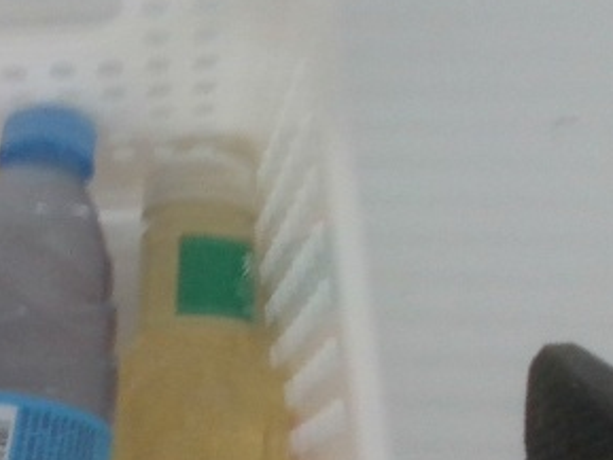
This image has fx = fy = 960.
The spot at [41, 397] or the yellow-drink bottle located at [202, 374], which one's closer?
It looks like the spot at [41, 397] is nearer.
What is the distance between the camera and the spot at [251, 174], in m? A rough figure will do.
Somewhere near 0.33 meters.
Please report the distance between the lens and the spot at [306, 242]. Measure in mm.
It's roughly 270 millimeters from the lens.
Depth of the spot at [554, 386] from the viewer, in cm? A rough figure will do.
It's roughly 12 centimeters from the lens.
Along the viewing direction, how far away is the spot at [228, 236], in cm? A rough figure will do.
It's about 32 centimeters away.
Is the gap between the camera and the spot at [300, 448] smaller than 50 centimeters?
yes
